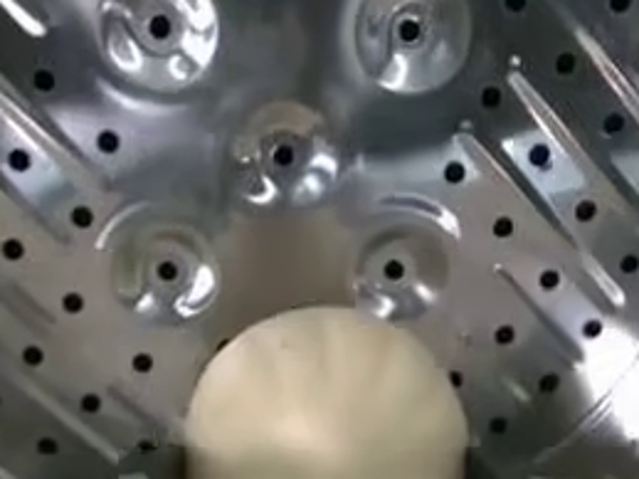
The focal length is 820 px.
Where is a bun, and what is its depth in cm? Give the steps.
Position in the image: (321, 425)
Endpoints: (183, 423), (467, 423)
Span in pixels = 467 - 183 = 284 px
Actual span ≈ 8.6 cm
Distance = focal length * actual span / span in pixels = 820 * 8.6 / 284 = 24.8 cm
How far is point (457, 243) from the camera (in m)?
0.261
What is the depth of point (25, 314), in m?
0.262
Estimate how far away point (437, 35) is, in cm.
24.0
